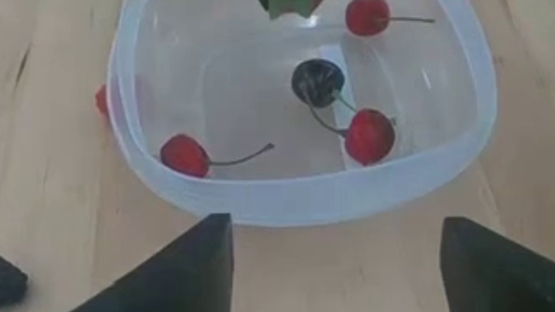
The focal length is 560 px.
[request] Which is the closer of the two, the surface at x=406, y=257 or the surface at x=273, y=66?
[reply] surface at x=406, y=257
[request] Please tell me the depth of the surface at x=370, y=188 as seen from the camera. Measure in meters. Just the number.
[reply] 0.220
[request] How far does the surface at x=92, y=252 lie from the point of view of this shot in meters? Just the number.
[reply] 0.255
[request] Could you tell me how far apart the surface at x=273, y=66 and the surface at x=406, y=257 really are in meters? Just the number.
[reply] 0.127
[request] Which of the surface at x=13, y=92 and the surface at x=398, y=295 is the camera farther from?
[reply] surface at x=13, y=92
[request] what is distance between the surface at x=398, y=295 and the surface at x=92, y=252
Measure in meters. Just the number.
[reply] 0.136
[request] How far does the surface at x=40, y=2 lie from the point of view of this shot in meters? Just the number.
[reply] 0.357
